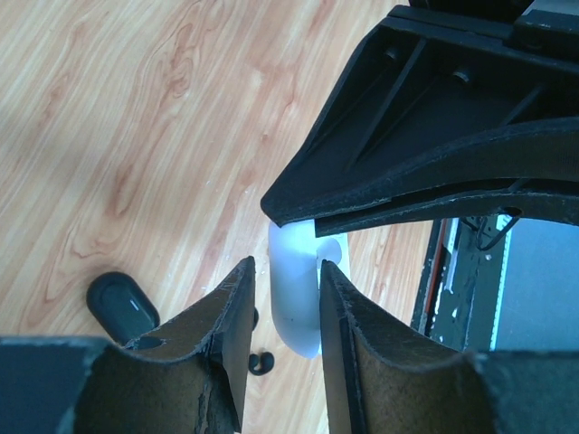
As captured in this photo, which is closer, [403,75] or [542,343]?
[403,75]

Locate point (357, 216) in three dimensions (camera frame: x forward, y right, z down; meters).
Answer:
(0.139, 0.024, 0.000)

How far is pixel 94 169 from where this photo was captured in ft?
1.082

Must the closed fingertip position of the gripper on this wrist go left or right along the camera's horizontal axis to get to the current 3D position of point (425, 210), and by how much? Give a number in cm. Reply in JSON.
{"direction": "right", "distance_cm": 4.7}

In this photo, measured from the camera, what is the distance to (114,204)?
334 millimetres

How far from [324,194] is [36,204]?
0.271 meters

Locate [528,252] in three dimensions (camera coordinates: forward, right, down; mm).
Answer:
(626, 387, 58)

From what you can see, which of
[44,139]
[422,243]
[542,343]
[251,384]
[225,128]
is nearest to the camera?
[44,139]

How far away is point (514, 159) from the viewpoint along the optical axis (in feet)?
0.334

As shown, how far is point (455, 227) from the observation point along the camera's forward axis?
0.550m

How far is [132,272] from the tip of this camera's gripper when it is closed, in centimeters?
22.9

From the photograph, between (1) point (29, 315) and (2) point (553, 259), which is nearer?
(1) point (29, 315)

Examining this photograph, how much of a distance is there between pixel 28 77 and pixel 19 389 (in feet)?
1.195

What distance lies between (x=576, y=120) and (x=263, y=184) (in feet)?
1.098

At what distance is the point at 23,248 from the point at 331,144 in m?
0.272

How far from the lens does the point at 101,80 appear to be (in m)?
0.343

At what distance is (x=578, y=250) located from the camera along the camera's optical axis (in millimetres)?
706

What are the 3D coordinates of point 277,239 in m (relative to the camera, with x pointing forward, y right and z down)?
(0.147, -0.005, 0.008)

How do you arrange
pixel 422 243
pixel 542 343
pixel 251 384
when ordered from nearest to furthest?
pixel 251 384 < pixel 422 243 < pixel 542 343

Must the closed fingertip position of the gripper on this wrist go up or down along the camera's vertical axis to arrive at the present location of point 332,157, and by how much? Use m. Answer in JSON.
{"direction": "up", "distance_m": 0.040}

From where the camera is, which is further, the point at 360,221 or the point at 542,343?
the point at 542,343

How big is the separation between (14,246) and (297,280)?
26.1cm

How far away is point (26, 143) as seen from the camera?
308mm

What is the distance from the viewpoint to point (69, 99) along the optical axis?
0.327 m

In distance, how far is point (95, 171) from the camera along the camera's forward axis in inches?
13.00

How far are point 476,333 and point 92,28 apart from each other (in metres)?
0.574

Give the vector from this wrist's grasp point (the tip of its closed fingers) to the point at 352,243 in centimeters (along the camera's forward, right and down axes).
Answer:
(30.4, 7.4, 1.2)
